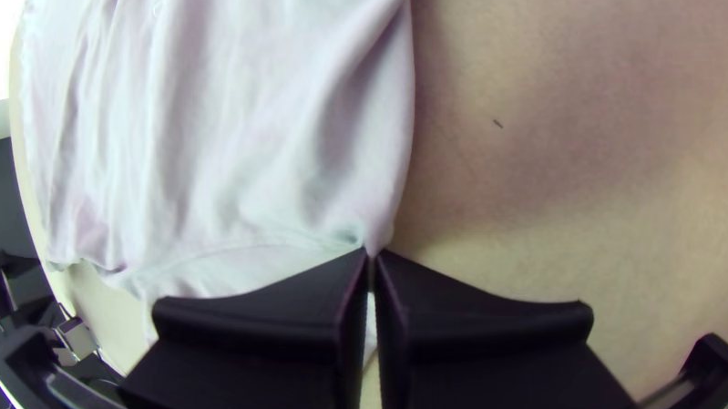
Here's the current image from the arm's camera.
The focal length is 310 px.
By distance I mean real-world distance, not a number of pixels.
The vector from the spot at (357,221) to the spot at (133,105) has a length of 5.9 in.
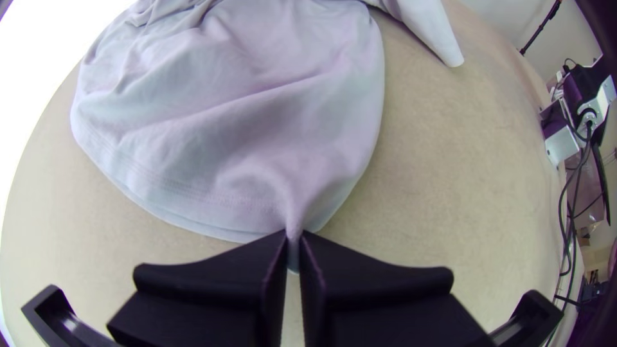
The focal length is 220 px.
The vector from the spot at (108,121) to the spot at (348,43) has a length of 8.1 in.
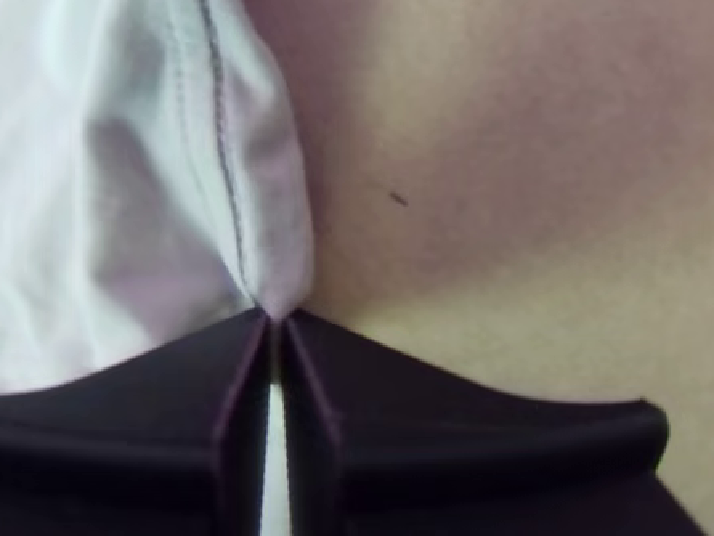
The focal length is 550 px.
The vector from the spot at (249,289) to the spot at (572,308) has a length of 2.7 in.
